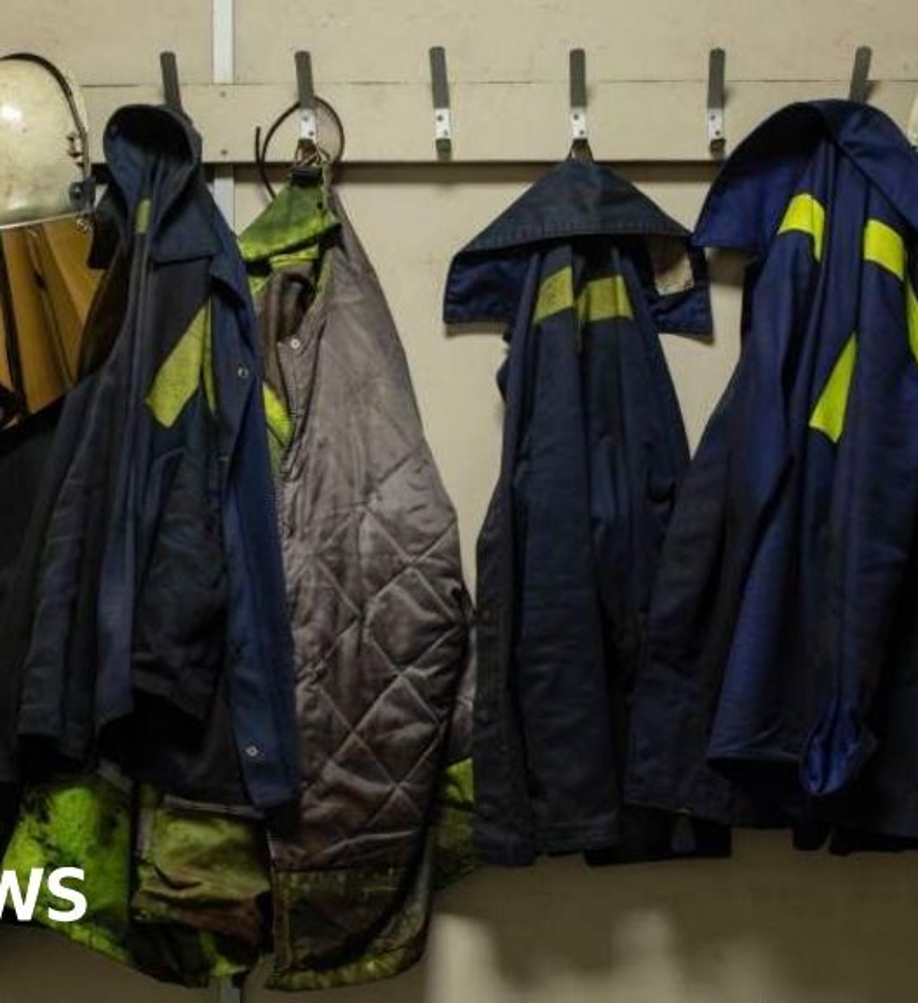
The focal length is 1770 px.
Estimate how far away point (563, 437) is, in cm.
198.5
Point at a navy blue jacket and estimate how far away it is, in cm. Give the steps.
Location: (570, 500)
Opposite edges: (554, 850), (591, 166)
Span in the image = √((591 - 554)² + (850 - 166)²) = 685 px
Physical span ≈ 77.5 cm
Depth = focal length · physical span / span in the image = 1770 · 77.5 / 685 = 200.3 cm
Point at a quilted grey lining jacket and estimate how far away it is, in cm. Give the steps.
Location: (359, 608)
Opposite edges: (317, 183), (380, 970)
Span in the image = √((380 - 317)² + (970 - 183)²) = 790 px
Physical span ≈ 88.4 cm
Depth = focal length · physical span / span in the image = 1770 · 88.4 / 790 = 198.1 cm
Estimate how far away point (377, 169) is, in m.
2.136
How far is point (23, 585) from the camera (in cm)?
195.0
